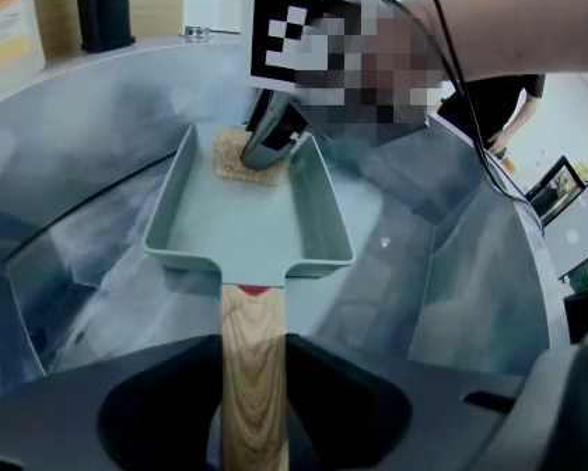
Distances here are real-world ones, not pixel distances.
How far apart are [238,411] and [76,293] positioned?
157 millimetres

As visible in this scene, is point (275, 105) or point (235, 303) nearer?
point (235, 303)

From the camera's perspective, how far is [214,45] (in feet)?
0.588

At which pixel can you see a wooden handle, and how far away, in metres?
(252, 390), 0.085 metres

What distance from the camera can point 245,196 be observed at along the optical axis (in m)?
0.223

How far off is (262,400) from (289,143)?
18.9 centimetres

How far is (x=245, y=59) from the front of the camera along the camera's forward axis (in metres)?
0.098

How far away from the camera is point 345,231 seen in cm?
18.2

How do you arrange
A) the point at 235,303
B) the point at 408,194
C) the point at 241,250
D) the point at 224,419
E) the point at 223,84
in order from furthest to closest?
the point at 408,194
the point at 223,84
the point at 241,250
the point at 235,303
the point at 224,419

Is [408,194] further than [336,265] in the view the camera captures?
Yes

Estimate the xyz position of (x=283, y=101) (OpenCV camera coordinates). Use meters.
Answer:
(-0.004, -0.094, 0.135)

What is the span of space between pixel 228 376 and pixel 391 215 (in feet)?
0.864

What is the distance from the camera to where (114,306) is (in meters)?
0.120

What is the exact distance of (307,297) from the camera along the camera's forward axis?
17.6 centimetres

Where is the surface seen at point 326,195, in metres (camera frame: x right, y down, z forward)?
(0.035, -0.041, 0.222)

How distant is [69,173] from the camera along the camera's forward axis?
12.4 centimetres

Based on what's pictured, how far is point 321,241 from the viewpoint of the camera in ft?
0.699

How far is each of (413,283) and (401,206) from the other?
4.76 inches
